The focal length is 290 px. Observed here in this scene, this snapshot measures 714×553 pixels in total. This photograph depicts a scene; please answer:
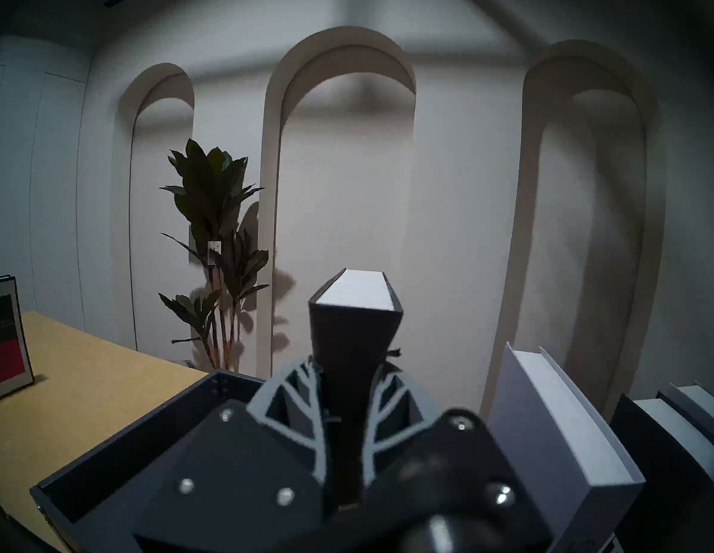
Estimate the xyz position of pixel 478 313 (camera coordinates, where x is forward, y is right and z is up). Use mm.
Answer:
(1382, 584, -176)

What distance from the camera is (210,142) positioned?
1564mm

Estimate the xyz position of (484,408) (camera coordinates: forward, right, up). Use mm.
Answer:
(1545, 711, -729)

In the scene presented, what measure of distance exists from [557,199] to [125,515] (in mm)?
1864

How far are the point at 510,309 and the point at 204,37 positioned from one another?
240.9 cm

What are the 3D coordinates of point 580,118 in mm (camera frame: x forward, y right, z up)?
(1317, 1168, 823)

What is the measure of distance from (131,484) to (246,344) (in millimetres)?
1470

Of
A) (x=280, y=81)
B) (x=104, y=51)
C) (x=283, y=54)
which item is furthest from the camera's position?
(x=104, y=51)

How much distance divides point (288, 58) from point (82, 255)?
7.003 ft

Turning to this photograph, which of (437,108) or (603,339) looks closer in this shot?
(437,108)

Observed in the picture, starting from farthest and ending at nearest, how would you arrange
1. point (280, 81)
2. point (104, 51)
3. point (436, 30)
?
point (104, 51), point (280, 81), point (436, 30)

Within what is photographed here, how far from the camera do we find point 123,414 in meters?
0.502

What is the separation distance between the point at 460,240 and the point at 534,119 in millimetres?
775

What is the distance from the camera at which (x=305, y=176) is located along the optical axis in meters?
1.679

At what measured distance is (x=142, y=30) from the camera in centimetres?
156.2

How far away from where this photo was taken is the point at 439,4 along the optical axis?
1.215m

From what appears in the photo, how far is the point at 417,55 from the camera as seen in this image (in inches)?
50.35

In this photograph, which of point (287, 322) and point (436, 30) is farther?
point (287, 322)

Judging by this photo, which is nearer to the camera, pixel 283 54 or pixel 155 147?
pixel 283 54

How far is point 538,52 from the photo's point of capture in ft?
3.790

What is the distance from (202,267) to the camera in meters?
1.689

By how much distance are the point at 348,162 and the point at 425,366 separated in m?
1.181

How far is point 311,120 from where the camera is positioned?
1622mm
